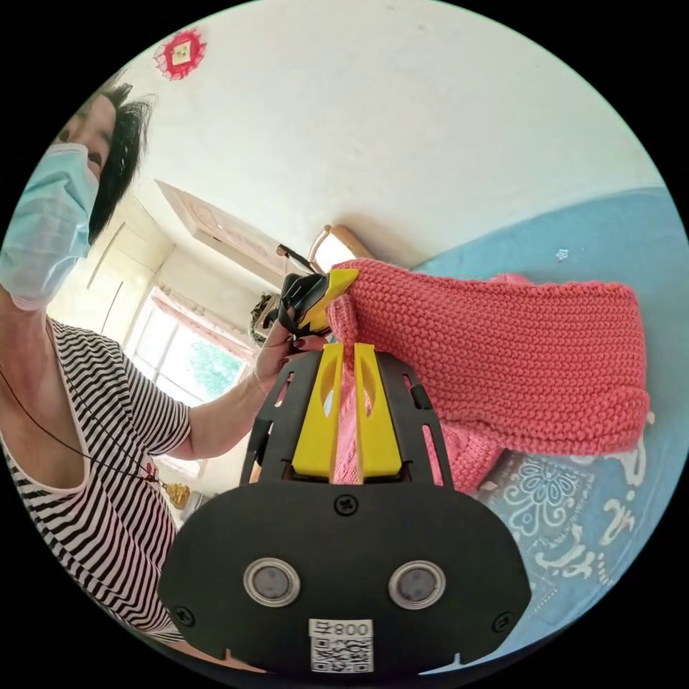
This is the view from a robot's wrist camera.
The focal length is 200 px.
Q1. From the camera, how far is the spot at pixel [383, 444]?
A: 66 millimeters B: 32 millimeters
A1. A

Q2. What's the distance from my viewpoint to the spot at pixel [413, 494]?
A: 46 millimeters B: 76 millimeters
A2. A

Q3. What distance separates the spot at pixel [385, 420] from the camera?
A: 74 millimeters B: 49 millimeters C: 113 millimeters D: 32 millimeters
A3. A

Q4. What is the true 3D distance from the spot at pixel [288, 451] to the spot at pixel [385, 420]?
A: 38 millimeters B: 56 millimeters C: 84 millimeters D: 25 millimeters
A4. A

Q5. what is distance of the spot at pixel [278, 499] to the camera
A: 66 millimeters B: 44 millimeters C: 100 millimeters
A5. B

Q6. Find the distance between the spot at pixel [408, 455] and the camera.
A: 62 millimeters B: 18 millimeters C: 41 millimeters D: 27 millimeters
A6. A

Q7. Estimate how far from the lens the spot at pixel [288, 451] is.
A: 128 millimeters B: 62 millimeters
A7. B

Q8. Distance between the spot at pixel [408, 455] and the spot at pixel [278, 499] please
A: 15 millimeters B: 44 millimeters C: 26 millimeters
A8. B

